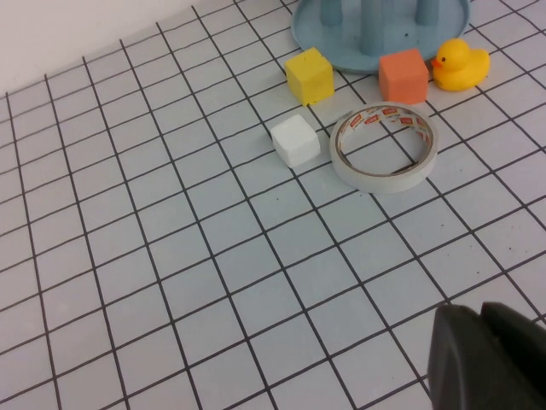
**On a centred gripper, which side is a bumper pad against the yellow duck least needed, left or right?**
left

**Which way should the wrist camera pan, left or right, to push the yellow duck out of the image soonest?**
left

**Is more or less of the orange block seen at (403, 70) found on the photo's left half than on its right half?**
less

